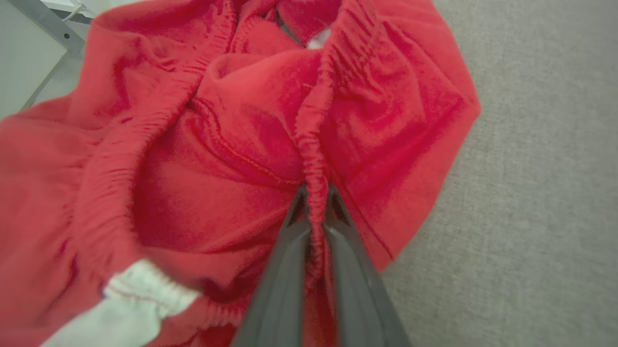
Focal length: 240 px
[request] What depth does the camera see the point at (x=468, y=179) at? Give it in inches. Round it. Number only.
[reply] 4
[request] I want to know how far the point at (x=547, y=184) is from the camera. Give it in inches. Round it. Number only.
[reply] 3
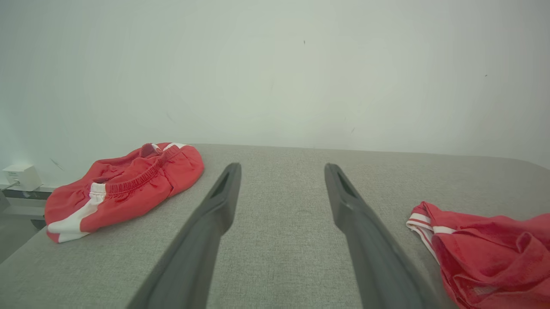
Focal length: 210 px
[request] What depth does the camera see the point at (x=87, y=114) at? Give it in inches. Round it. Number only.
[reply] 26
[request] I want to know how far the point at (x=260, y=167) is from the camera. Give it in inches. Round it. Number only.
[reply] 15
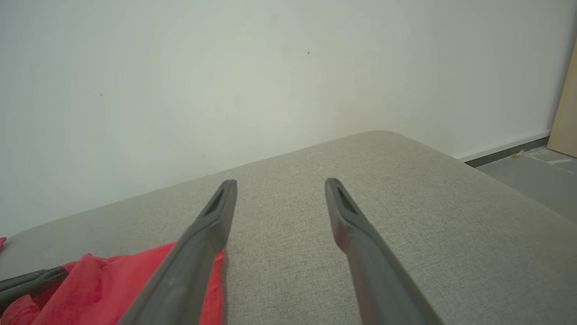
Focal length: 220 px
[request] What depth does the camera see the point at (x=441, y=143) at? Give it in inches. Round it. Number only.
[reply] 31
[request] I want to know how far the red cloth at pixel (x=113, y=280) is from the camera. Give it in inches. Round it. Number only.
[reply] 9
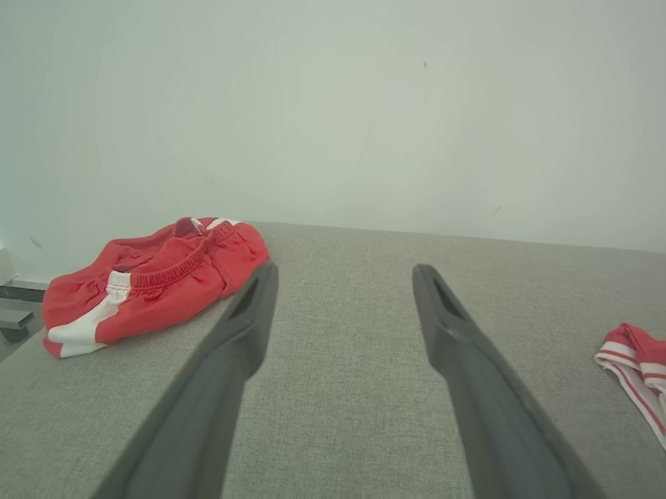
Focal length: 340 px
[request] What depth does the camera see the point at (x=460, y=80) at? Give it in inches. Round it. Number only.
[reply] 22
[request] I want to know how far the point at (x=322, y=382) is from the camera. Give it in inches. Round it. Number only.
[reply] 10
